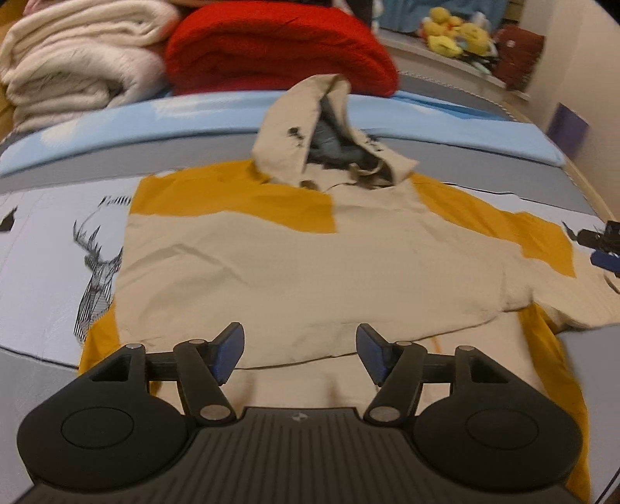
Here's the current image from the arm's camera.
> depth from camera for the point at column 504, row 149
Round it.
66 centimeters
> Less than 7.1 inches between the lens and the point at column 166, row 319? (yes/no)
no
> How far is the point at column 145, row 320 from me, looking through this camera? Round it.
25 centimeters
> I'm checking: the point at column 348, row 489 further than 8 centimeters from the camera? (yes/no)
no
